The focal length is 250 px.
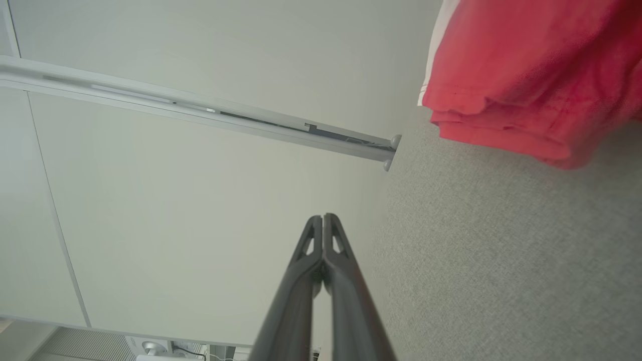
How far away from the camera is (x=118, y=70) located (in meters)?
0.629

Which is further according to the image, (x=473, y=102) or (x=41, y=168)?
(x=41, y=168)

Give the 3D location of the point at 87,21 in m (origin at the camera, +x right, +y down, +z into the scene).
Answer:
(-0.580, -0.446, 0.579)

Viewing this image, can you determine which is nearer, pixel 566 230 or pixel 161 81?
pixel 566 230

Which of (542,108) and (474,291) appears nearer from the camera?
(542,108)

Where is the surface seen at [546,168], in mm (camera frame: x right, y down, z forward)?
(143, -21, 153)

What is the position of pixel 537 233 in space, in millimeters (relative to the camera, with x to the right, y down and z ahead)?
(134, 20, 150)

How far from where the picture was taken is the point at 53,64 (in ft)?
2.019

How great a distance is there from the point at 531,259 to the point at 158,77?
2.702 ft

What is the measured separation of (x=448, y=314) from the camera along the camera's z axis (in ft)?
0.678

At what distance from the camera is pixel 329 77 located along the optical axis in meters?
0.652

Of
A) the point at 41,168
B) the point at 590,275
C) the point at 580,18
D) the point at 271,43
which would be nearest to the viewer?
the point at 580,18

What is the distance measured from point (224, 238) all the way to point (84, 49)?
0.633 m

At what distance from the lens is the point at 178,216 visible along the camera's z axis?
804mm

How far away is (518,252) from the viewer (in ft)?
0.522

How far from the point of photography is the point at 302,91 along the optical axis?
66.4 centimetres

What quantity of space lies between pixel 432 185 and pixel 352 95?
47.9cm

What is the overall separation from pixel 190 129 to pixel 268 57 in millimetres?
294

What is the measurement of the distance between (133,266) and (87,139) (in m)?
0.453

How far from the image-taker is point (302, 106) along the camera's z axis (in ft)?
2.232

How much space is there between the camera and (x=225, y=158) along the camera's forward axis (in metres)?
0.731

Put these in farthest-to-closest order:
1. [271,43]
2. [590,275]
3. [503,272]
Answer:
[271,43] → [503,272] → [590,275]

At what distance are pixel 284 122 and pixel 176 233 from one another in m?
0.520
